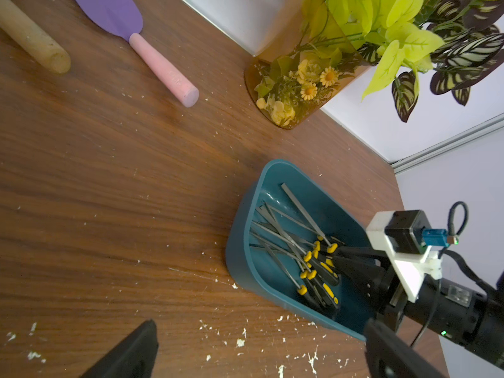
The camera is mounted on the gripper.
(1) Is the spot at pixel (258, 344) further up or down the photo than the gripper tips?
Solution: The spot at pixel (258, 344) is further down in the photo.
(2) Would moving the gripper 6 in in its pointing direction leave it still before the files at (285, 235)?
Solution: yes
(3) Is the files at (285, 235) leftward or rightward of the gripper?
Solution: Right, that's it.
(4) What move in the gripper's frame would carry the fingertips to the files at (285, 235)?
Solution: It's 1.6 in to the right, 3.6 in down and 7.9 in forward.
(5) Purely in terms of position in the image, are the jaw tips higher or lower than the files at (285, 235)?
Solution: The jaw tips are lower in the image.
